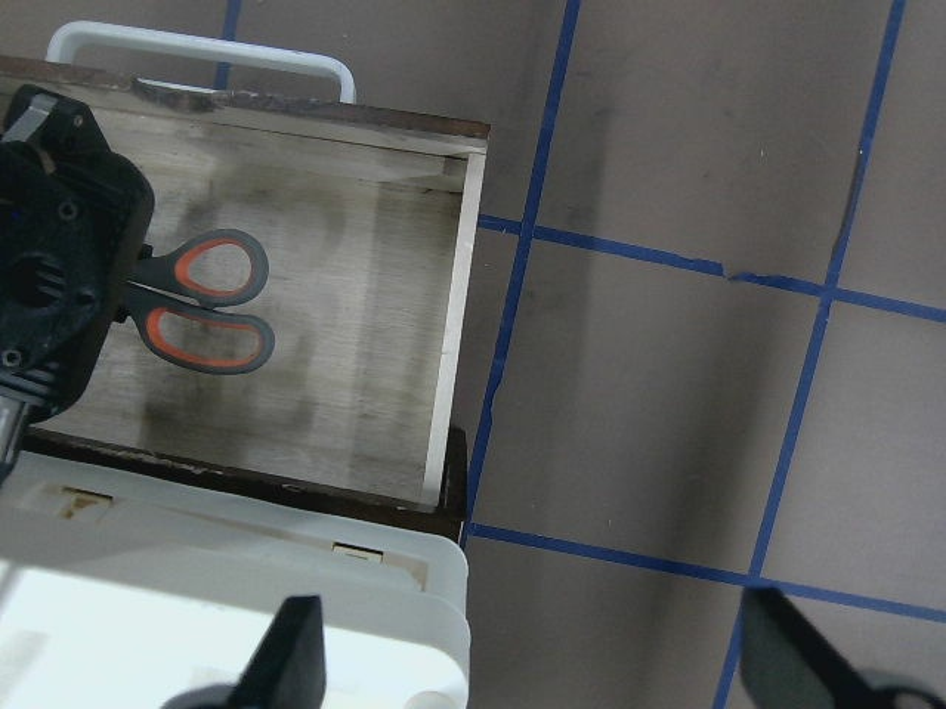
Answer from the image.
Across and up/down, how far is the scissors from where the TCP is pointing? left 19.1 centimeters and up 6.2 centimeters
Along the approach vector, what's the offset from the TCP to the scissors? approximately 21.6 centimeters
